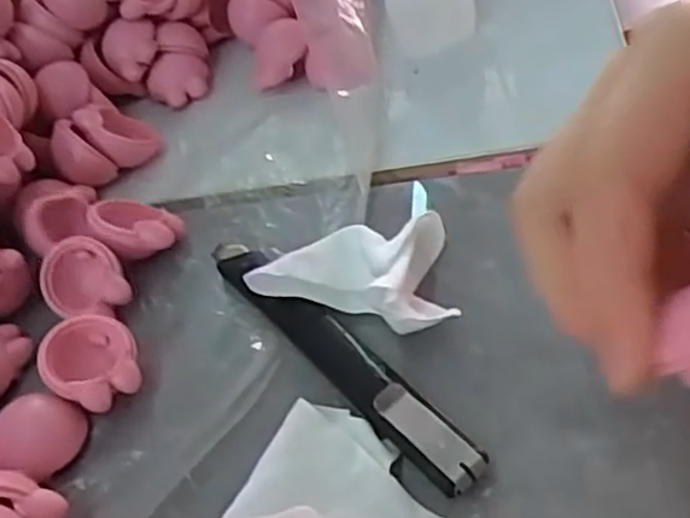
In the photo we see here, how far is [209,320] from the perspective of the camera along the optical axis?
0.275 metres

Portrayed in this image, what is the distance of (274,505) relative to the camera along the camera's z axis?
213 millimetres

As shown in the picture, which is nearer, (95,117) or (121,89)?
(95,117)

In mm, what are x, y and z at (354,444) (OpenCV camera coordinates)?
(3, 52, 218)

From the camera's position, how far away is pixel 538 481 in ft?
0.675

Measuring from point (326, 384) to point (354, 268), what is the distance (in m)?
0.038

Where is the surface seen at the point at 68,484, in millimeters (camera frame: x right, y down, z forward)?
(-84, 69, 240)

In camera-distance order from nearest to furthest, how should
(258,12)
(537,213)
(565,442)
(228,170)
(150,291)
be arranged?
(537,213) → (565,442) → (150,291) → (228,170) → (258,12)

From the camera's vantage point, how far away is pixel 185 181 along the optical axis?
12.84 inches

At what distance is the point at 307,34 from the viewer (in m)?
0.344

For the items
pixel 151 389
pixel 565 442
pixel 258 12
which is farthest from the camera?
pixel 258 12

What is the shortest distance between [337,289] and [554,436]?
0.081 meters

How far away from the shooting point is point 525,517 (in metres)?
0.200

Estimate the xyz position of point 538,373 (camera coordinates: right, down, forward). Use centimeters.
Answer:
(5.7, 3.3, 22.8)

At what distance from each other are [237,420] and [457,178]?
0.119 meters

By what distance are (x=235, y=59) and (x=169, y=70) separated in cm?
3.3

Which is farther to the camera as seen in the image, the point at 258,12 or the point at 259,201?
the point at 258,12

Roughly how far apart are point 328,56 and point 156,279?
0.123 metres

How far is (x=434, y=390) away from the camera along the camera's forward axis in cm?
23.2

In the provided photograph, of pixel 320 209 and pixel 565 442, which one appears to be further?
pixel 320 209

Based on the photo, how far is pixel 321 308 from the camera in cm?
25.5

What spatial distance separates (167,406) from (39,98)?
0.500 ft

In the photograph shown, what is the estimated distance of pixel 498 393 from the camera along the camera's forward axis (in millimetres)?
227
